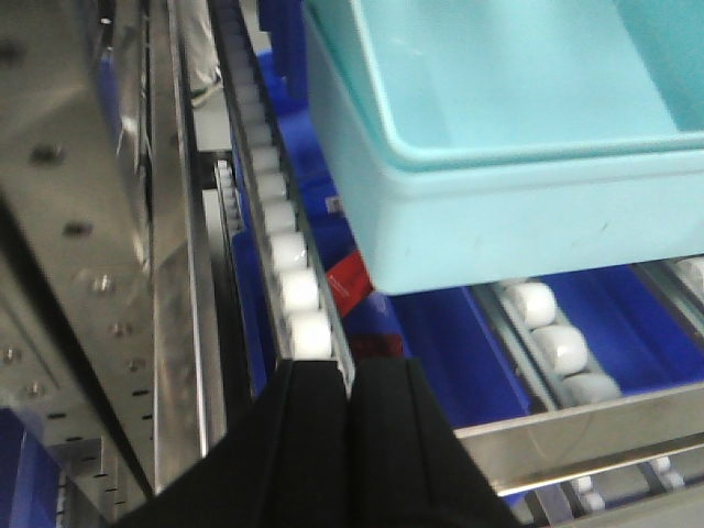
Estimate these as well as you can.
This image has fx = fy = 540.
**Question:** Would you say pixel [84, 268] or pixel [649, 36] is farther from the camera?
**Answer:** pixel [649, 36]

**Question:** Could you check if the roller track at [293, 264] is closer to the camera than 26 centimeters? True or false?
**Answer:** false

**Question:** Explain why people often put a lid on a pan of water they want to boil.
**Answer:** A lid traps heat, so the water boils sooner.

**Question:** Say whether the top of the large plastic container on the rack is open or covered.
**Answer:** The top of the container is open.

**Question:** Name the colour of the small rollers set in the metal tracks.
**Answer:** The rollers are white.

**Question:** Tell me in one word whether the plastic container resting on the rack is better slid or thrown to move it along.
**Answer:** Slid

